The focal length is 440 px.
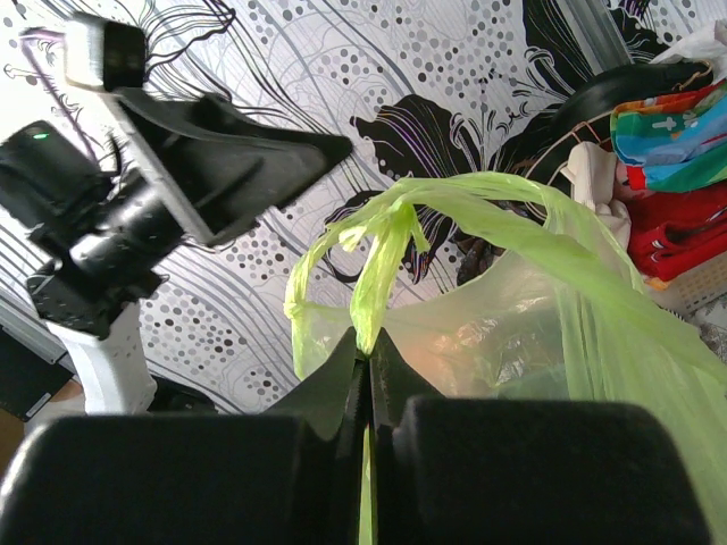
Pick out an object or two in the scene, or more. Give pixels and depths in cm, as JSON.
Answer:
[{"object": "wall", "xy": [456, 103], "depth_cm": 77.2}]

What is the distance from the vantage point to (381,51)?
717 mm

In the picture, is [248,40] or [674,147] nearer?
[674,147]

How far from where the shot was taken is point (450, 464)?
3.1cm

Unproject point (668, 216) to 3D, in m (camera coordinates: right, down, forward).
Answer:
(0.393, -0.081, 0.565)

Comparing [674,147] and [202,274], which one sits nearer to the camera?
[674,147]

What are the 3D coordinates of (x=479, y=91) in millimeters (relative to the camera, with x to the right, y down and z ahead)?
(202, -330, 772)

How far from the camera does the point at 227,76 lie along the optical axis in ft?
2.252

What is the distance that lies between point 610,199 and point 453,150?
0.290 metres

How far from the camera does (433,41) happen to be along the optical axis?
0.727m

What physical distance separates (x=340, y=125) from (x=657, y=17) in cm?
50.4

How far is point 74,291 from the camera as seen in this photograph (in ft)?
1.115

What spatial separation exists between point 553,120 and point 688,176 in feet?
0.793

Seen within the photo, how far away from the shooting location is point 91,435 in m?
0.033

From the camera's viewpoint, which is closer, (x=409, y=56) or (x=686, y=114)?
(x=686, y=114)

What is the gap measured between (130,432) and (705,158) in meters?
0.700

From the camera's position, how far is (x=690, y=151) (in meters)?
0.553

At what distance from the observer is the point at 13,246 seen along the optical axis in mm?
715
